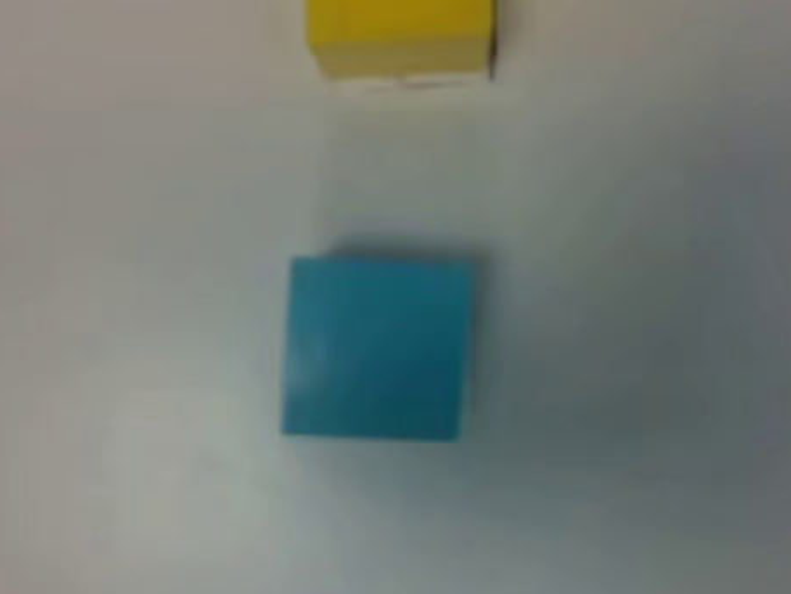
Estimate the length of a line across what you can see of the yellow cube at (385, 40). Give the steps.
True span ≈ 4.1 cm
Edge pixels: (307, 40), (494, 40)
Span in pixels = 494 − 307 = 187 px
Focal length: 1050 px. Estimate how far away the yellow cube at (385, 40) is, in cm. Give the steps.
Distance from the camera = focal length × true span ÷ span in pixels = 1050 × 4.1 ÷ 187 = 23.0 cm
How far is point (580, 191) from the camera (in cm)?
27.5
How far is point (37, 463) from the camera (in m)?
0.276
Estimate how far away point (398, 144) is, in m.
0.273
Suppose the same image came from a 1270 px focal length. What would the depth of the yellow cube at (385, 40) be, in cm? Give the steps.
Distance from the camera = focal length × true span ÷ span in pixels = 1270 × 4.1 ÷ 187 = 27.8 cm
